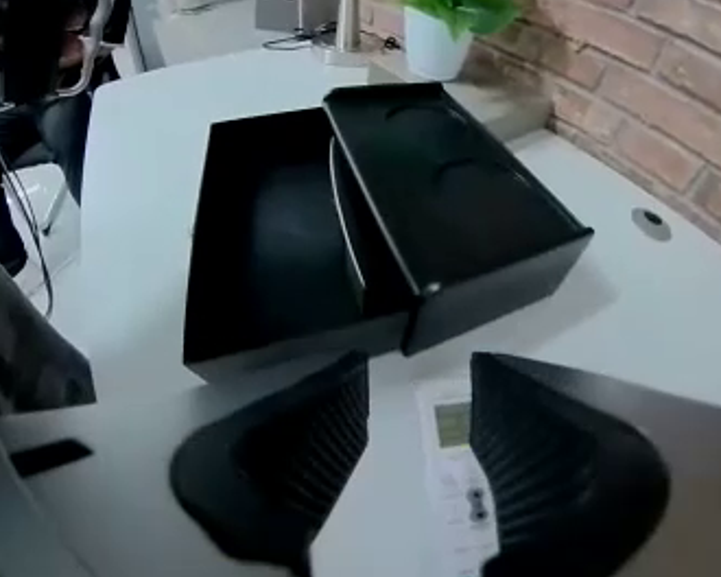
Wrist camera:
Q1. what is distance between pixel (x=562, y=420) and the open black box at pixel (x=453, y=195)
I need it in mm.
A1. 182 millimetres.

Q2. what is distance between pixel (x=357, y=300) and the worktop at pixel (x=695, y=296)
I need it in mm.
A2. 345 millimetres.

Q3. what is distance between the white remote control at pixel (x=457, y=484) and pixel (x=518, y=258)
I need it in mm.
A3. 133 millimetres.

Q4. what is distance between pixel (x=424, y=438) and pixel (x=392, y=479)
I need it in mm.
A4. 34 millimetres.

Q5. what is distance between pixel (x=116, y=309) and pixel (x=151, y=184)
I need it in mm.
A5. 152 millimetres.

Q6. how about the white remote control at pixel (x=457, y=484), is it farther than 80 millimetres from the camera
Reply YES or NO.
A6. YES.

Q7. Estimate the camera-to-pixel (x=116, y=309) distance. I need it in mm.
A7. 249 millimetres.

